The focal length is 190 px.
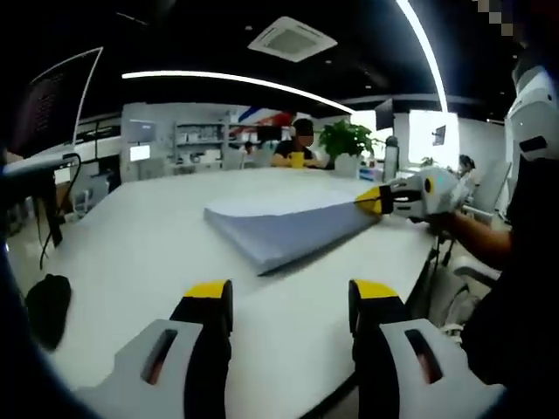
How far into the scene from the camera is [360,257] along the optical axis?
197 mm

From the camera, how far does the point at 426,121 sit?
3852mm

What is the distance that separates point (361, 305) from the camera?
0.249ft

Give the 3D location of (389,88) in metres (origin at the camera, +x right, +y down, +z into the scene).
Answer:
(2.659, -3.044, 3.611)

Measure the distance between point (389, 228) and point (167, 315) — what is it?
1.067 feet

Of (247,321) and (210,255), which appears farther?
(210,255)

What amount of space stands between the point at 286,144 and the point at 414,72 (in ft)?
12.048

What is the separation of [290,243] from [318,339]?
0.109 meters

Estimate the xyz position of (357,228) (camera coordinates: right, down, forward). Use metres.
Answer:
(0.108, 0.037, 0.270)

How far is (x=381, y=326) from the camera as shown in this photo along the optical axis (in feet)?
0.184

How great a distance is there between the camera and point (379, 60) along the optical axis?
95.06 inches

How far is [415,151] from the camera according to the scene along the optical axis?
4.297 meters

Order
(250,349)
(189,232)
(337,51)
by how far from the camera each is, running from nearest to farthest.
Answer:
(250,349) < (189,232) < (337,51)

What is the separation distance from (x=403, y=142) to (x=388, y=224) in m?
5.732

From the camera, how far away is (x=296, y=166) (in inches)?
52.76

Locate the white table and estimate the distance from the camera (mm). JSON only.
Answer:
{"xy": [148, 253], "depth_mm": 180}

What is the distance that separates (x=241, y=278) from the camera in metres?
0.162

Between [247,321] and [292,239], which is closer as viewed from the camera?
[247,321]
